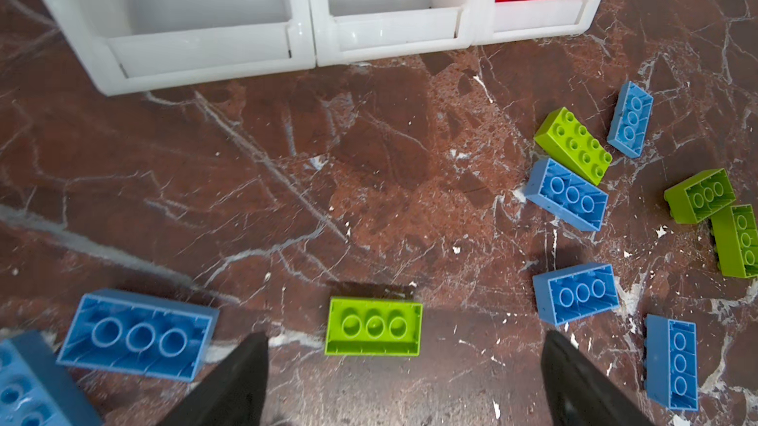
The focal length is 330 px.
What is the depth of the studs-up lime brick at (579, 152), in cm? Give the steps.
Actual size ≈ 6.7 cm
Opposite edges: (545, 118), (602, 176)
Size in the image = √((602 − 545)² + (176 − 118)²) = 81 px
Distance = focal length × actual size / size in the image = 330 × 6.7 / 81 = 27.3 cm
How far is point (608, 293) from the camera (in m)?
0.270
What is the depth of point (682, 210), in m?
0.315
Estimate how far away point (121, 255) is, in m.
0.200
